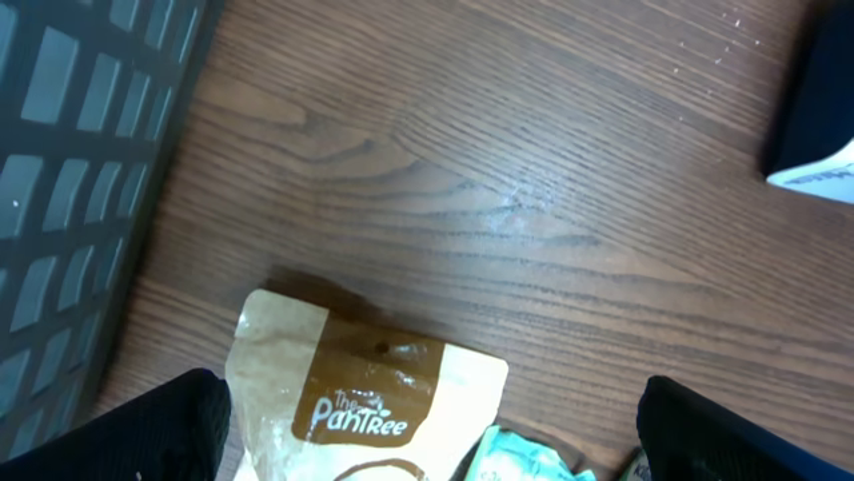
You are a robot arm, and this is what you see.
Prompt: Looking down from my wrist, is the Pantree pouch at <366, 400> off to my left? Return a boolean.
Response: True

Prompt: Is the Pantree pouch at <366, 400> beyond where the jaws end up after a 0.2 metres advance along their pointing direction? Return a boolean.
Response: False

